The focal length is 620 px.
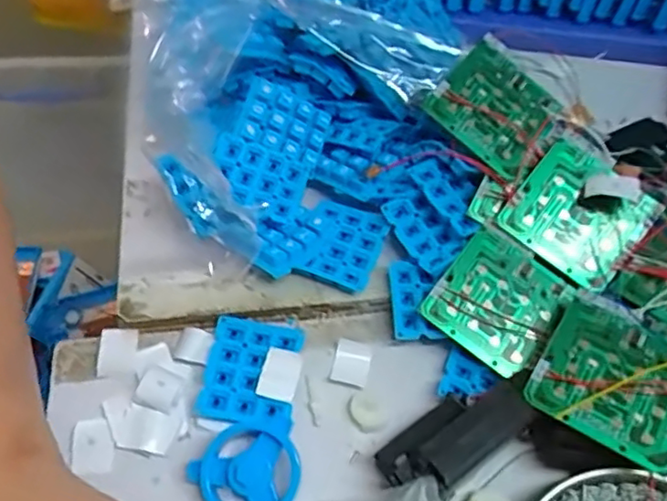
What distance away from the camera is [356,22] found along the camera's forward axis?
39.4cm

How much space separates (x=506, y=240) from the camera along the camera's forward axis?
365mm

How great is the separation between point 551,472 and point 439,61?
0.253 meters

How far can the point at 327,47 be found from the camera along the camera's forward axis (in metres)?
0.399

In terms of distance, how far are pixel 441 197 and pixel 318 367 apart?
130mm

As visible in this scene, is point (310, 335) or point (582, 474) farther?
point (310, 335)

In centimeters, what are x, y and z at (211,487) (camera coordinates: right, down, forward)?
(-6.0, 11.7, 30.4)

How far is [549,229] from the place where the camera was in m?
0.362

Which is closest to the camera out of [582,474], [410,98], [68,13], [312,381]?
[582,474]

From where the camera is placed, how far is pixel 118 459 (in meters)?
0.313

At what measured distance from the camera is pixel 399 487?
11.18 inches

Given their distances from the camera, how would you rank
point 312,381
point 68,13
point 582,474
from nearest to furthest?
point 582,474, point 312,381, point 68,13

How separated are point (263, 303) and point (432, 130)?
0.497 feet

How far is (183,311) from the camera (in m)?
0.356

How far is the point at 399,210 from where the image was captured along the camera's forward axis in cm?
39.4

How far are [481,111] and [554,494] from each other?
0.219m

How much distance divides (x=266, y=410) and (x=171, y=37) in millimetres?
257

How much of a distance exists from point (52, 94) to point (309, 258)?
0.991 metres

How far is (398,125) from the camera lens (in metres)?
0.422

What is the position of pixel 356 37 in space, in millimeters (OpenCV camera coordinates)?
(15, -138, 400)

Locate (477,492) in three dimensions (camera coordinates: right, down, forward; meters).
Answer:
(0.073, 0.123, 0.314)

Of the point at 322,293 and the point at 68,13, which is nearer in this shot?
the point at 322,293

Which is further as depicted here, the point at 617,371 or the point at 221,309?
the point at 221,309
